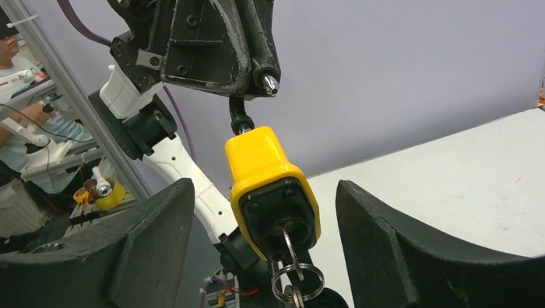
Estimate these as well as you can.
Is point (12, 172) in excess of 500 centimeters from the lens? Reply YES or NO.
NO
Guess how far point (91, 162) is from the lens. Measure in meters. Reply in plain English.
Point (91, 162) is at a depth of 1.30 meters.
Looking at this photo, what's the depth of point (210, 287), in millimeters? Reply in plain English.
Measured from the camera, point (210, 287) is 677 millimeters away.
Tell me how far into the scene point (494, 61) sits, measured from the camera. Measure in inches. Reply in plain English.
In this image, the depth of point (494, 61) is roughly 31 inches.
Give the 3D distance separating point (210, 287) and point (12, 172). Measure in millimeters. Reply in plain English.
A string stretched from point (210, 287) to point (12, 172) would measure 2144 millimeters.
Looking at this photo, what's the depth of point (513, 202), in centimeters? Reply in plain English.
Point (513, 202) lies at roughly 64 centimeters from the camera.
